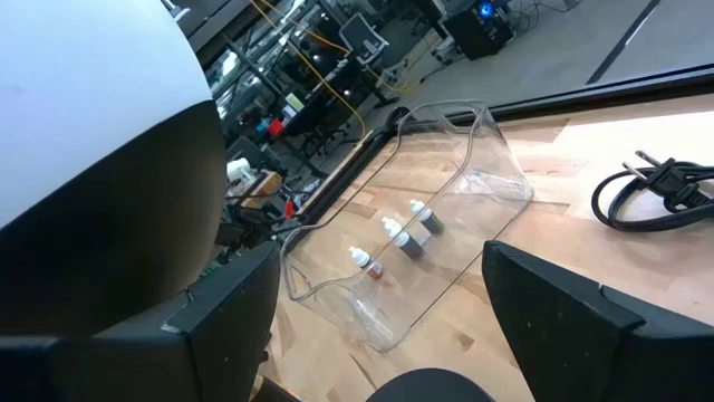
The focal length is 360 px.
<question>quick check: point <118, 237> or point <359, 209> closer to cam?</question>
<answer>Point <118, 237></answer>
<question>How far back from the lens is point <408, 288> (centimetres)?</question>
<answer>Approx. 39.6 cm</answer>
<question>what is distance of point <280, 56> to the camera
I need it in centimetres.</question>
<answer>Approx. 410.2 cm</answer>
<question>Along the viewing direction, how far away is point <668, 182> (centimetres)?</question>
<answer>Approx. 24.0 cm</answer>
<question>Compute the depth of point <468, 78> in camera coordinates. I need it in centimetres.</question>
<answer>Approx. 327.3 cm</answer>
